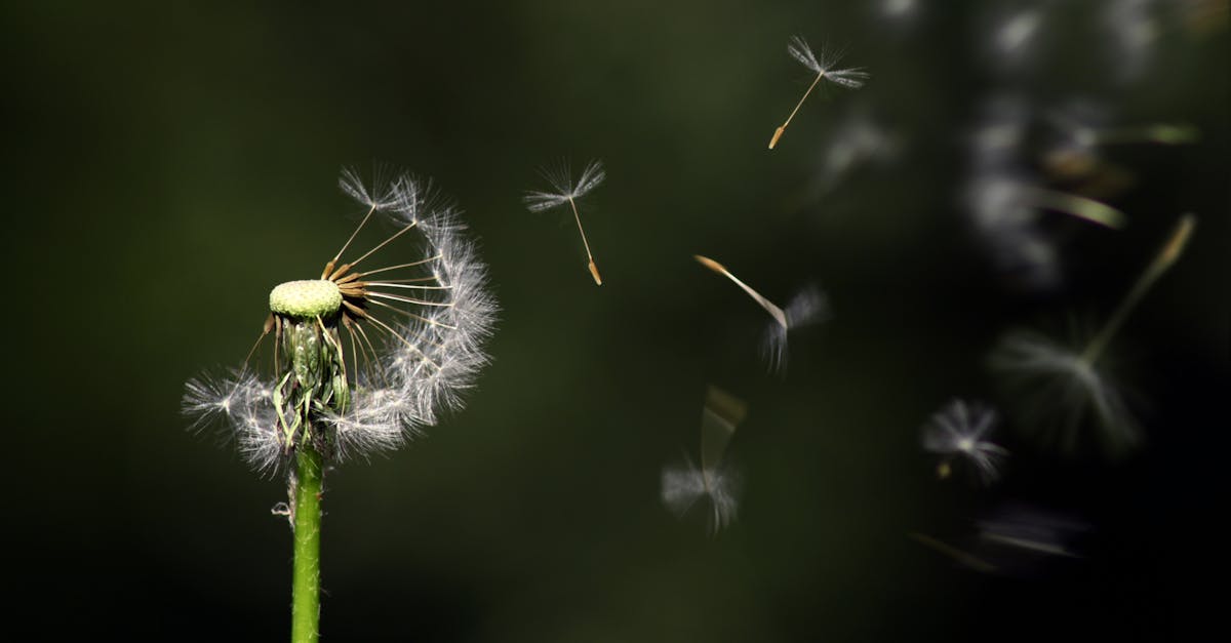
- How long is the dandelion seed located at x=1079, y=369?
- approximately 1.5 centimeters
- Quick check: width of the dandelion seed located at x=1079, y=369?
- approximately 0.9 centimeters
